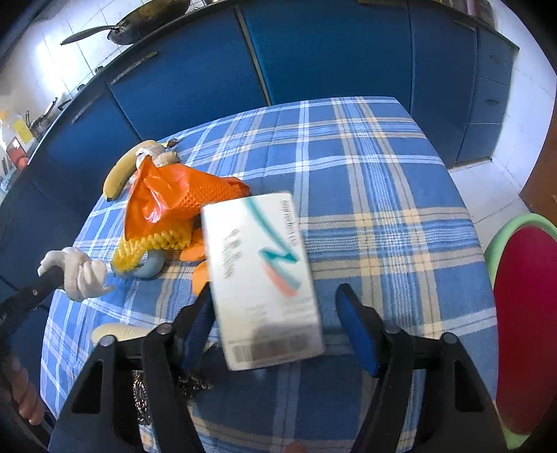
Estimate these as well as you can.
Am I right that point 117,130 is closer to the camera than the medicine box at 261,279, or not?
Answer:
No.
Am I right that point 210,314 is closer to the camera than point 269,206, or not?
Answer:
Yes.
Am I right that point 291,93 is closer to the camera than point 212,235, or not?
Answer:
No.
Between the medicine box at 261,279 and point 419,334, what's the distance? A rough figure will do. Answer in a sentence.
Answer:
Point 419,334 lies at a distance from the medicine box at 261,279 of about 10 cm.
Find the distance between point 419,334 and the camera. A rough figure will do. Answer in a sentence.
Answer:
From the lens, point 419,334 is about 9 cm away.
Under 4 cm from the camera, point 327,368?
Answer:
No.
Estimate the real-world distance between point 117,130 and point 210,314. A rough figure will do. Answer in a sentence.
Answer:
The direct distance between point 117,130 and point 210,314 works out to 64 cm.
